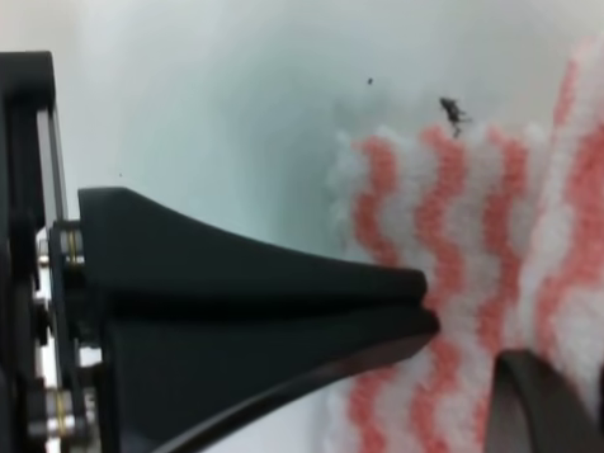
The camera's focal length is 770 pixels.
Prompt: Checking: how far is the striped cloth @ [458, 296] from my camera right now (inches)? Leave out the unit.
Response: 5.8

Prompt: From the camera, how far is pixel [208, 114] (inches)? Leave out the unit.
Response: 7.7

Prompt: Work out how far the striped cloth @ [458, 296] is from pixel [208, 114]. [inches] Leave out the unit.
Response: 3.2

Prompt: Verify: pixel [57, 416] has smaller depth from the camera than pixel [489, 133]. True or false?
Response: true

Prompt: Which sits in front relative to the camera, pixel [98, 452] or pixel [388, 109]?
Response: pixel [98, 452]

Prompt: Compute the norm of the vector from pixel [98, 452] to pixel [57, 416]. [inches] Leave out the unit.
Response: 0.3

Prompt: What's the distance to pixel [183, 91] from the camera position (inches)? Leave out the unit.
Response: 7.7

